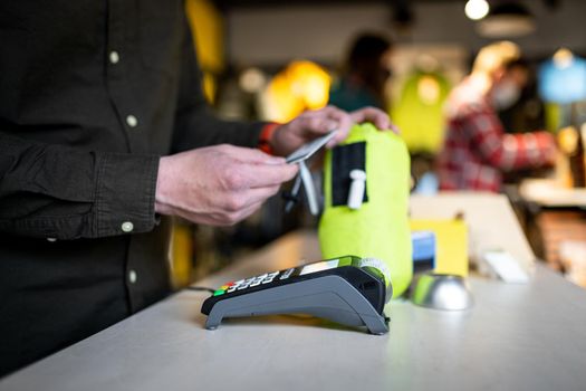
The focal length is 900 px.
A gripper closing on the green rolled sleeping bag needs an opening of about 11cm.
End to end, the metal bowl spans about 8cm.
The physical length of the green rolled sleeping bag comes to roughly 24cm.
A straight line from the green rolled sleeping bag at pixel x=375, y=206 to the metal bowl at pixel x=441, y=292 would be 14cm long.
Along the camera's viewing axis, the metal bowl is 119cm out.
